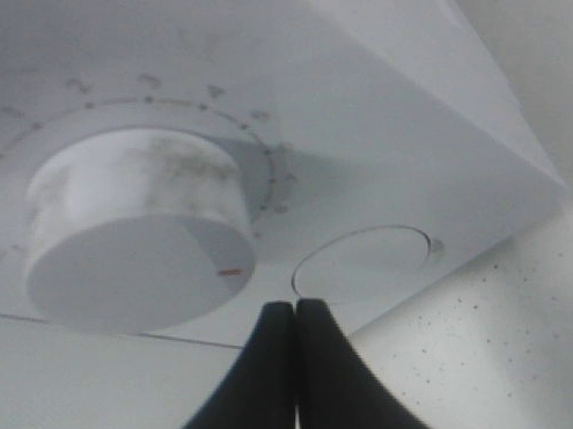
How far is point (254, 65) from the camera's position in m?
0.08

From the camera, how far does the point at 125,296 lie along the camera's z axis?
0.317ft

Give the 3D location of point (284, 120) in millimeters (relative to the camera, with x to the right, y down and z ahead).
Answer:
(0, -15, 94)

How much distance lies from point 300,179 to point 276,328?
2.7cm

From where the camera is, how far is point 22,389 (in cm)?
15.5

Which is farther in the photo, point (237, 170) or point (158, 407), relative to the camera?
point (158, 407)

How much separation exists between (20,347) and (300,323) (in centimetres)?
7.2

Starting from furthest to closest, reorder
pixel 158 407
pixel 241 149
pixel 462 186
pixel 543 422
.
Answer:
pixel 158 407, pixel 543 422, pixel 462 186, pixel 241 149

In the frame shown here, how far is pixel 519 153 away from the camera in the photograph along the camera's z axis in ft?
0.40

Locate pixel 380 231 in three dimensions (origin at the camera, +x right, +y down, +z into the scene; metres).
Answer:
(0.021, 0.004, 0.129)

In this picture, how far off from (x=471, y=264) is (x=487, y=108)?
0.225 ft

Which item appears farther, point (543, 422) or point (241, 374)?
point (543, 422)

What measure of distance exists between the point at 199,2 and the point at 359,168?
4.7cm

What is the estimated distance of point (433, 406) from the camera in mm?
174

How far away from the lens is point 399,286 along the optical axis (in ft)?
0.51

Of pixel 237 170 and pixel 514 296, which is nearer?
pixel 237 170

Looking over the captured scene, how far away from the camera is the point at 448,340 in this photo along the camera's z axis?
0.577 feet

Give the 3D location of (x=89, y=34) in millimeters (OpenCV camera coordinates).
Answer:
(-25, -23, 73)

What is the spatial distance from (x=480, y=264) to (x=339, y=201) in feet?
0.26

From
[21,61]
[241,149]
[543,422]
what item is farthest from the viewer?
[543,422]

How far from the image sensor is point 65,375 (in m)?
0.15

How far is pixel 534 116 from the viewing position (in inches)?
7.03

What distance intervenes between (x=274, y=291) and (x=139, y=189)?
0.213ft
